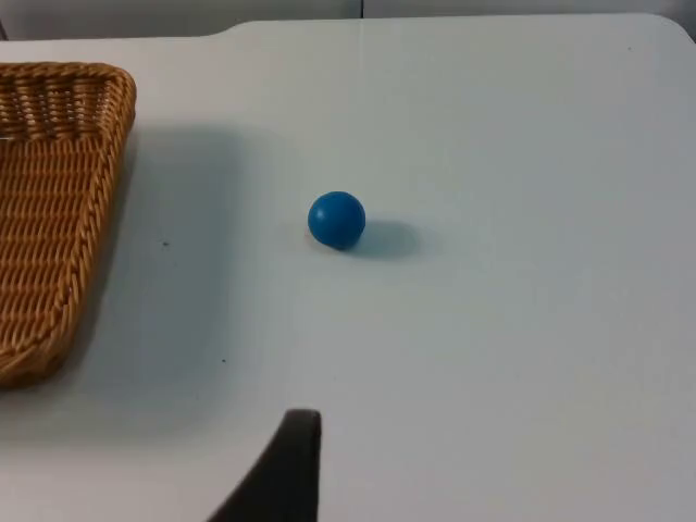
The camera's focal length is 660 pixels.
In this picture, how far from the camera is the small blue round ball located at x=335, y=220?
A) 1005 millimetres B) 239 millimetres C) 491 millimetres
C
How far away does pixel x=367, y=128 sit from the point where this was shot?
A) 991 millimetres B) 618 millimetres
B
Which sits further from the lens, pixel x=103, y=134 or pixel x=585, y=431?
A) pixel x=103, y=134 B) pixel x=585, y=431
A
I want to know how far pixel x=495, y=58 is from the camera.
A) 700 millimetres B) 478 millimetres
A
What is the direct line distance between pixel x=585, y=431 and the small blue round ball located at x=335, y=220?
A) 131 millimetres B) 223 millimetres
B
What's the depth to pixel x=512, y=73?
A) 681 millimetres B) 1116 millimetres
A
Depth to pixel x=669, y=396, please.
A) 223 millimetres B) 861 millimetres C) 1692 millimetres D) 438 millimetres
D
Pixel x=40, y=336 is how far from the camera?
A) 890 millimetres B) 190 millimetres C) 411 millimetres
C
